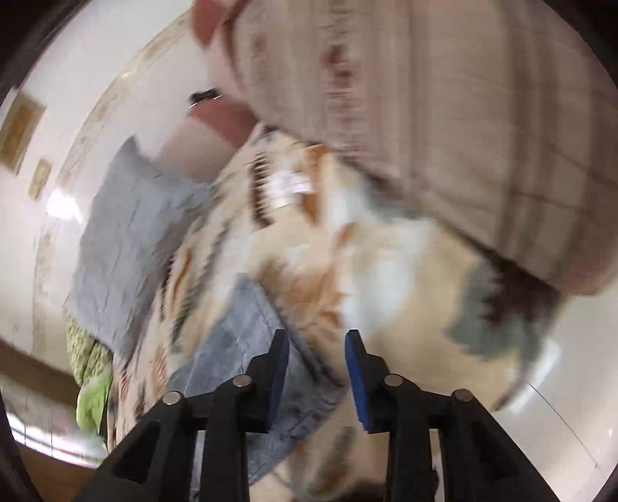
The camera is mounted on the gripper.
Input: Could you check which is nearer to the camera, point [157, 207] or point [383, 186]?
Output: point [383, 186]
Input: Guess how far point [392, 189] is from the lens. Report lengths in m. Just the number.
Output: 0.20
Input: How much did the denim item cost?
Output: Can't tell from the photo.
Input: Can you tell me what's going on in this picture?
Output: A black two-fingered gripper is held over folded denim lying on a patterned cloth, with striped fabric, a grey cloth and something green nearby.
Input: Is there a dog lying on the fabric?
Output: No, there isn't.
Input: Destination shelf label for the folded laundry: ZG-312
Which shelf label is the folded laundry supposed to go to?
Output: The folded laundry should go to the shelf labelled ZG-312.
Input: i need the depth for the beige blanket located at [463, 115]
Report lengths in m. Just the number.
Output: 0.08
